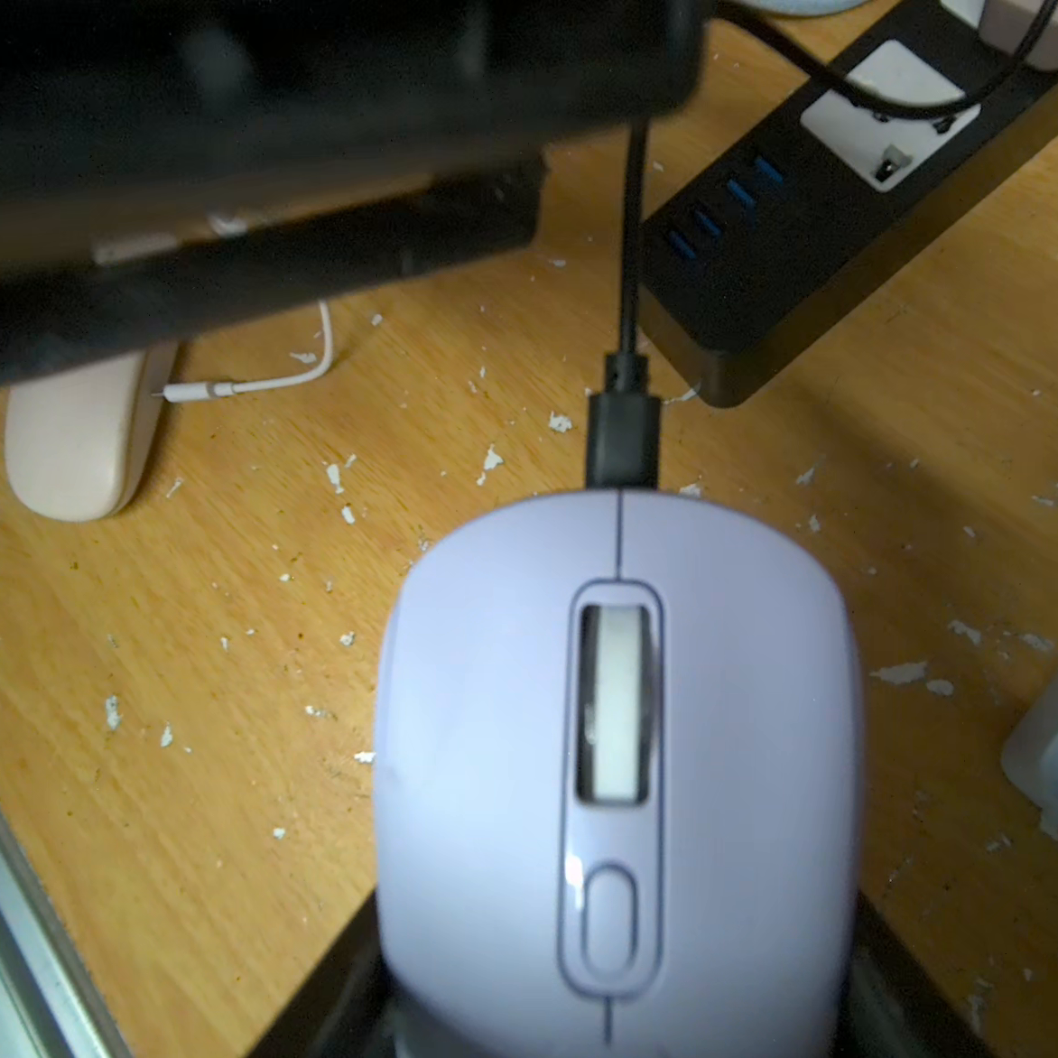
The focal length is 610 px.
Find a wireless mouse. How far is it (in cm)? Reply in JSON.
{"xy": [553, 968], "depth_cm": 6.1}
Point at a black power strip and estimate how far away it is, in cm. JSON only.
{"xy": [782, 238], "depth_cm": 16.4}
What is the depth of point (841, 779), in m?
0.066
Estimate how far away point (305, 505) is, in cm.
21.4
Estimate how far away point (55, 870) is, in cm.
20.6
